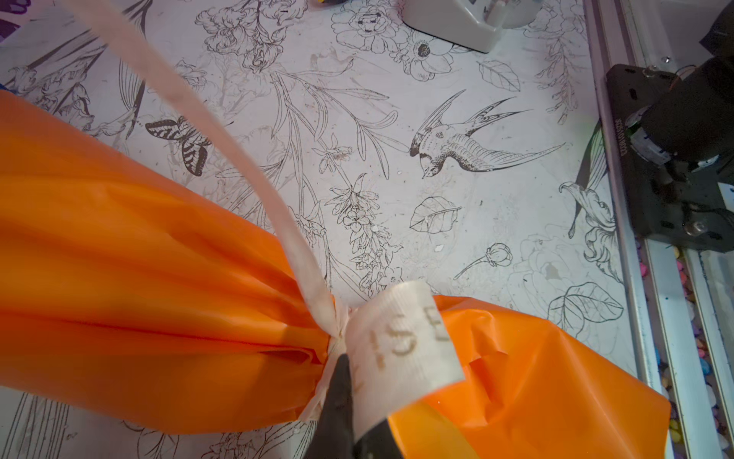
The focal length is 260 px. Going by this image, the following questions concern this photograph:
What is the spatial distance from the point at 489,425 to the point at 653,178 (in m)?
0.252

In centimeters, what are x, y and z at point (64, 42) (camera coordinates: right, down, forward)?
(-35.9, -21.3, 32.0)

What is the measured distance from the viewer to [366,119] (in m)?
0.272

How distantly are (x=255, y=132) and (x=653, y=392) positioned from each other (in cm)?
34.5

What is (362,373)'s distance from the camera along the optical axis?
7.4cm

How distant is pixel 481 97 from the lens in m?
0.285

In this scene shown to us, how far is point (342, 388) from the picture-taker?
76 mm

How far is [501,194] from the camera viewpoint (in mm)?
237

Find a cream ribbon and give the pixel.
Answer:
(405, 341)

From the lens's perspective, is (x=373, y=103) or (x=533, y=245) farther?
(x=373, y=103)

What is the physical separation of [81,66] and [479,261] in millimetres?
479

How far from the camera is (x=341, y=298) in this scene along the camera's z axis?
7.89 inches

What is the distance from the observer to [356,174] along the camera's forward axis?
245 mm

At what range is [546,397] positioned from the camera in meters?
0.148

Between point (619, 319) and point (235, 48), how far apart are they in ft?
1.492

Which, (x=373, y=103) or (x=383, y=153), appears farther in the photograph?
(x=373, y=103)

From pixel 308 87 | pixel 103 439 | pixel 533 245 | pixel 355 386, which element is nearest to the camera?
pixel 355 386

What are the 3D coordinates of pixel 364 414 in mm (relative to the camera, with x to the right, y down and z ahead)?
(3, 46, 66)
